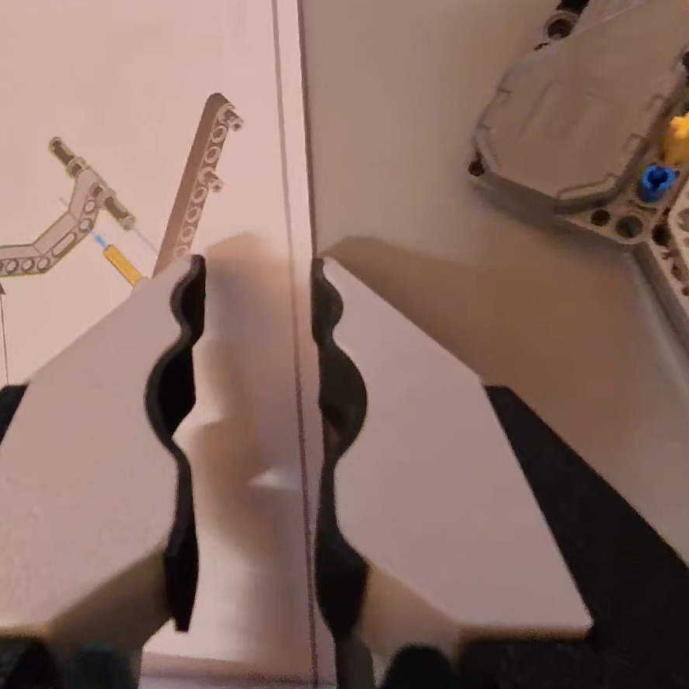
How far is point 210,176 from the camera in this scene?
15.6 cm

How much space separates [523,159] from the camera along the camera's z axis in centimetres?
13.2

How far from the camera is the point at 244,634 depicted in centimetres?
16.3

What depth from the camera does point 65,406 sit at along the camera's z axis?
86 millimetres

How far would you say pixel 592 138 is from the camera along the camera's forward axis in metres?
0.128

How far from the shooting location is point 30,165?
157 millimetres

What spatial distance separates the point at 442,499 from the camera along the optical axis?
0.080 meters

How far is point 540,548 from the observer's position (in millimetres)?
76
